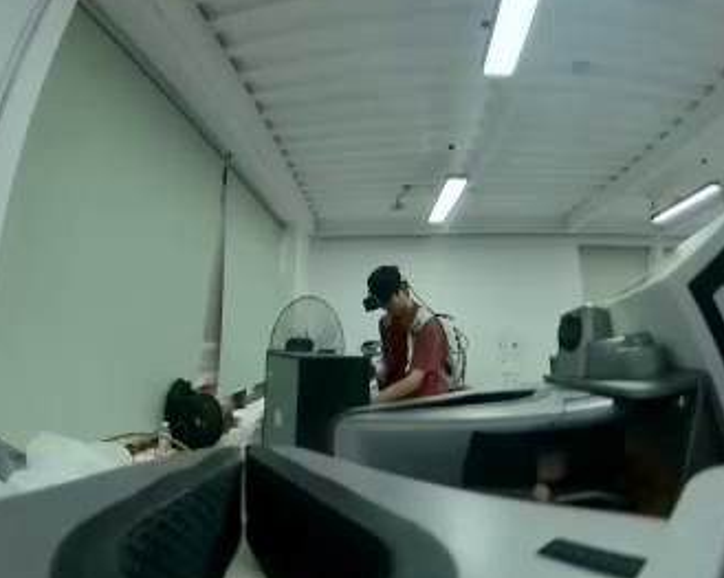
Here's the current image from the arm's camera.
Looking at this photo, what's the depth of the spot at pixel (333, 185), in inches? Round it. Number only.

149

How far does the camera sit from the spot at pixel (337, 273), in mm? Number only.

4625

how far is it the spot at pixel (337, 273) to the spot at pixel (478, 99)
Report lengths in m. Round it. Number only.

2.80

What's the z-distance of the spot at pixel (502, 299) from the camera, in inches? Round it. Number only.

175

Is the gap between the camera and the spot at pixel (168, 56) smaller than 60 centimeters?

No

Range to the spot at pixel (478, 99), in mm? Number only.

2447

